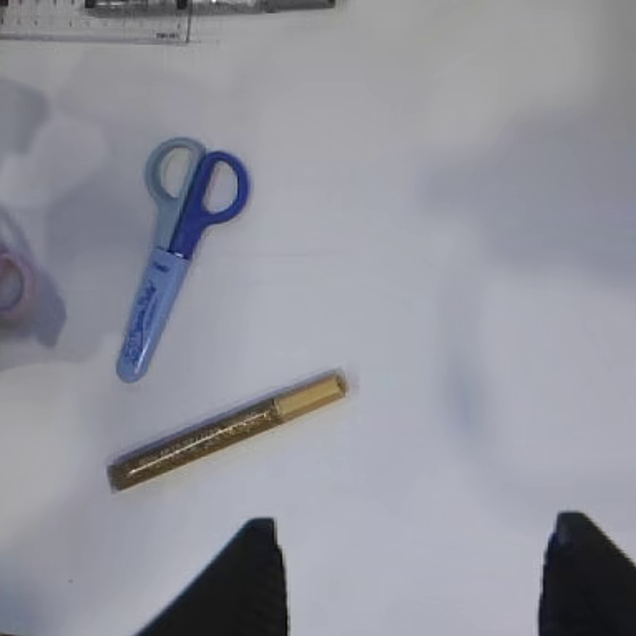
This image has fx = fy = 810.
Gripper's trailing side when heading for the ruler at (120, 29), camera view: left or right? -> right
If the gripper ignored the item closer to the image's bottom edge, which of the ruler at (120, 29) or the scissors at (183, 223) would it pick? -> the ruler
